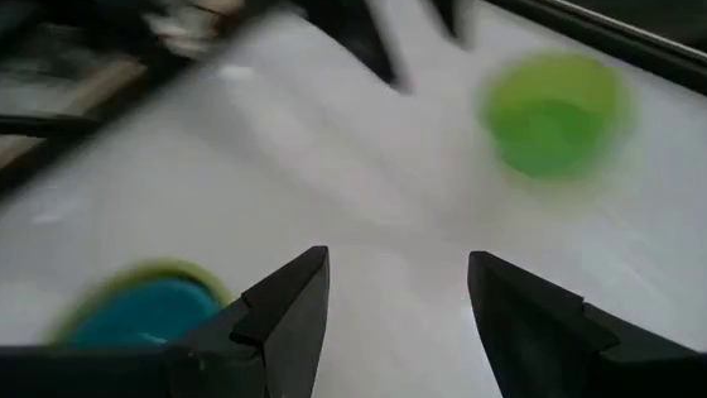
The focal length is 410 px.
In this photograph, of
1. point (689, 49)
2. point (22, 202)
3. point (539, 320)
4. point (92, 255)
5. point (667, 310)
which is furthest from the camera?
point (22, 202)

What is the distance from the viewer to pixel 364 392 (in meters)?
0.309

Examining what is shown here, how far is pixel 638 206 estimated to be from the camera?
31.8 cm

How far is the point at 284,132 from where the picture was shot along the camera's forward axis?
1.643 ft

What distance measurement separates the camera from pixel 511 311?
80mm

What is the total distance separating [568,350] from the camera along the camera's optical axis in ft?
0.204

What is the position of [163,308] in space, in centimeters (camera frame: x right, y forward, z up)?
(-15.1, 32.8, -8.7)

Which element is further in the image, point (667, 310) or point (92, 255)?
point (92, 255)

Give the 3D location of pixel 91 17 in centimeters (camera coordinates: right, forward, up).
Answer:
(-32.1, 50.0, 22.3)

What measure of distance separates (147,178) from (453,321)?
420mm

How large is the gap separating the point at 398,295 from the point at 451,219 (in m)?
0.084

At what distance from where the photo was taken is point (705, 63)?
36.8 cm

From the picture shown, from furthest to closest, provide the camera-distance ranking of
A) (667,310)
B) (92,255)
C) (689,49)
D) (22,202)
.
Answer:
1. (22,202)
2. (92,255)
3. (689,49)
4. (667,310)

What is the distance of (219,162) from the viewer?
505 millimetres

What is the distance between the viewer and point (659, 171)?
0.329 meters

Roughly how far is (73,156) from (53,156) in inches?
1.04

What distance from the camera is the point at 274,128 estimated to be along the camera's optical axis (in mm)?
509

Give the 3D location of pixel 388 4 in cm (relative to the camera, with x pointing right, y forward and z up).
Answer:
(5.0, 58.4, 28.0)

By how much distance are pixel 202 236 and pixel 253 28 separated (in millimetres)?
374

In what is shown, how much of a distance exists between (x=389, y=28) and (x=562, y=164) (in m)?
0.310

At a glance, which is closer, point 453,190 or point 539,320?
point 539,320

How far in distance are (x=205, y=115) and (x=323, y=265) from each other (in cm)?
52.4

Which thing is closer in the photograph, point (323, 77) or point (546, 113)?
point (546, 113)
